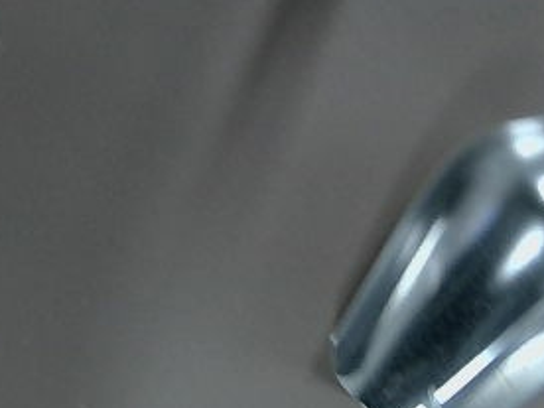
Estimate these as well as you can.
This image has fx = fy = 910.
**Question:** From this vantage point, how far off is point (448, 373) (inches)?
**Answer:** 15.2 in.

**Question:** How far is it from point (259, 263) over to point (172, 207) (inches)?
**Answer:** The distance is about 1.7 in.

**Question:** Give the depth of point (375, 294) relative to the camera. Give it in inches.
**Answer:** Maybe 15.4 in.

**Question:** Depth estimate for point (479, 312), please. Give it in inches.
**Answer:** Roughly 15.0 in.

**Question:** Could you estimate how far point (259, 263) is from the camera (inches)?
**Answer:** Roughly 15.1 in from the viewpoint.

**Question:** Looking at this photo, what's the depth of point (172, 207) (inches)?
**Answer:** That's 15.0 in.

